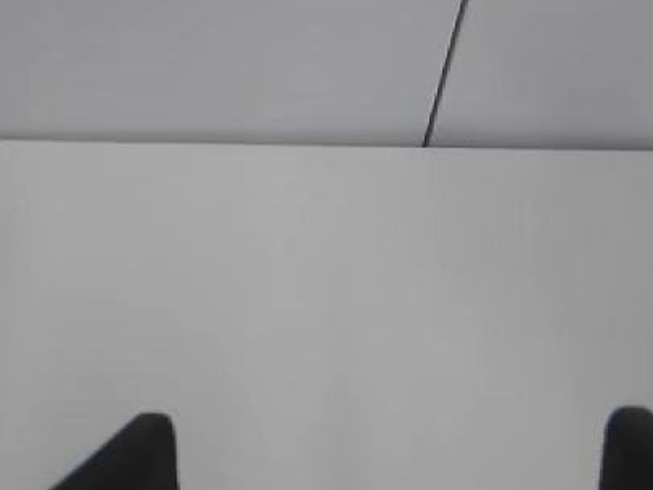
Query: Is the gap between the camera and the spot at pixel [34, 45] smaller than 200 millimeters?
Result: No.
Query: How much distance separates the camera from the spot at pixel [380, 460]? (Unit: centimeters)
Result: 34.8 centimeters.
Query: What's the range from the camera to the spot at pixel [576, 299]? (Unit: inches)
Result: 16.1 inches.
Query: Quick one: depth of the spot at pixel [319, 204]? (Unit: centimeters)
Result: 43.8 centimeters.
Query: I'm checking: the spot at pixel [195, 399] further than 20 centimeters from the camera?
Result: Yes.
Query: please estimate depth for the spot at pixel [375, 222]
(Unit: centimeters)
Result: 43.3 centimeters.
